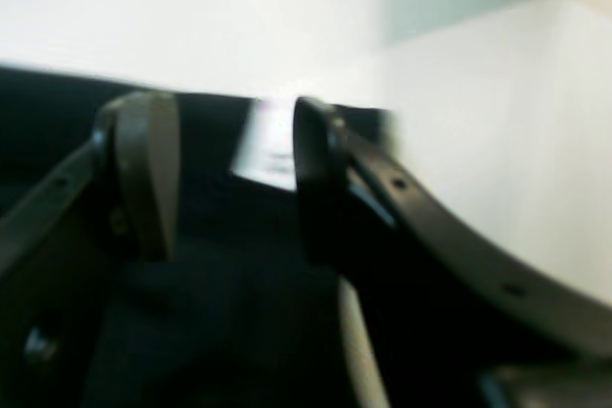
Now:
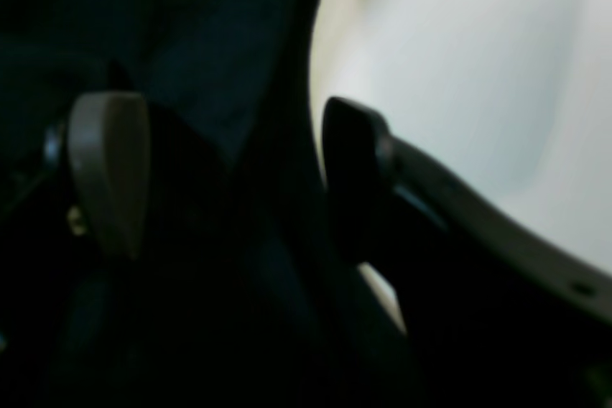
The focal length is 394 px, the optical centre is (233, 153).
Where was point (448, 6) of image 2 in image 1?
hidden
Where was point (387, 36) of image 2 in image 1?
hidden
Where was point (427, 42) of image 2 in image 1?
hidden
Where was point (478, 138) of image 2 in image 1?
hidden
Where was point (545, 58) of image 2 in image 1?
hidden
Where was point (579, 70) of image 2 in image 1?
hidden
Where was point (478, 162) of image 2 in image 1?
hidden
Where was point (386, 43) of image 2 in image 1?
hidden
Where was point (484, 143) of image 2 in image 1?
hidden
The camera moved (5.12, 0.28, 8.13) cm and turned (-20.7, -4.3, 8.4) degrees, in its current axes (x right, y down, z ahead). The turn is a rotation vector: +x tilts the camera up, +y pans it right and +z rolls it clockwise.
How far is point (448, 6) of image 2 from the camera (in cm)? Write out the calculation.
Match in image 1: hidden, so can't triangulate
Depth ≈ 12.4 cm
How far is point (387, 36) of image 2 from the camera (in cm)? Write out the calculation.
Match in image 1: hidden, so can't triangulate
Depth ≈ 12.2 cm
